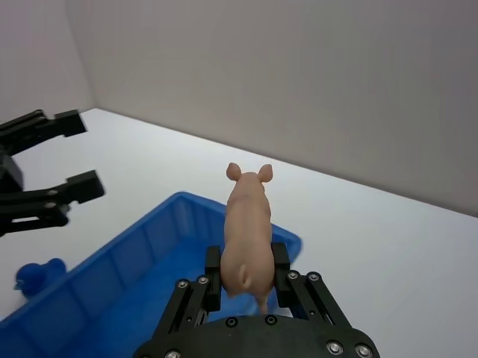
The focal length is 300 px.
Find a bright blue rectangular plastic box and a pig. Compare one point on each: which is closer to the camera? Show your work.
Bright blue rectangular plastic box: at (98, 312), depth ≈ 31.4 cm
Pig: at (248, 257), depth ≈ 15.5 cm
Depths: 15.5 < 31.4
Closer: pig
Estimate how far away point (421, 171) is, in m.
0.439
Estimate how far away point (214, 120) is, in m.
0.634
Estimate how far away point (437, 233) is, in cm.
39.8
